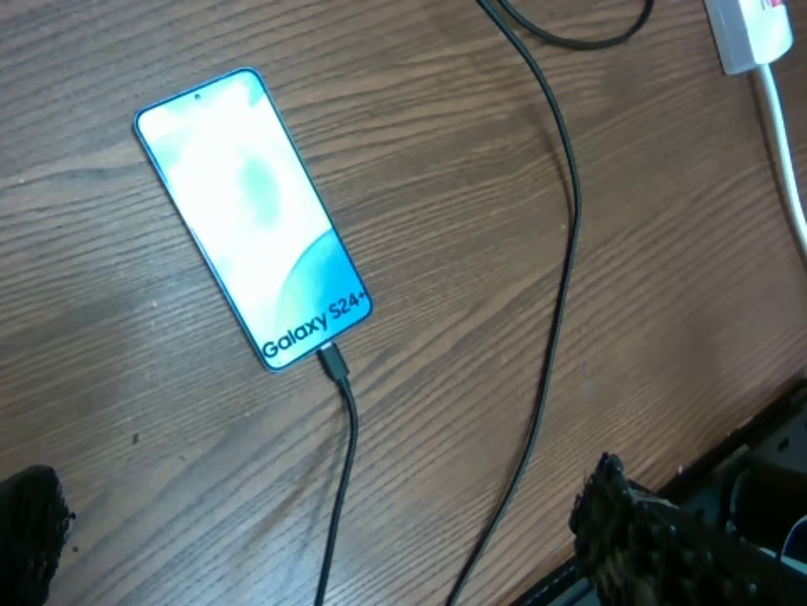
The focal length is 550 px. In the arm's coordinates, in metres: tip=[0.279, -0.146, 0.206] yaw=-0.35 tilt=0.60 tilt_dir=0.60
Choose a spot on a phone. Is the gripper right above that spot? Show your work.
Phone: at (212, 133)
Going straight down, the gripper lands at: (182, 371)
Gap right in the picture ≈ 0.013 m
Gap up in the picture ≈ 0.128 m
Picture right, in the arm's axes = (cos(yaw), sin(yaw)) = (cos(-0.35), sin(-0.35)) = (0.939, -0.343)
Picture up, in the arm's axes = (-sin(yaw), cos(yaw)) = (0.343, 0.939)
Move = gap right · picture right + gap up · picture up = 0.013 · (0.939, -0.343) + 0.128 · (0.343, 0.939) = (0.056, 0.116) m
Goal = tip + move = (0.279, -0.146) + (0.056, 0.116) = (0.335, -0.030) m
Distance to move = √(0.056² + 0.116²) = 0.129 m
Lined up (within 0.02 m)? 0.129 ≥ 0.02, so no
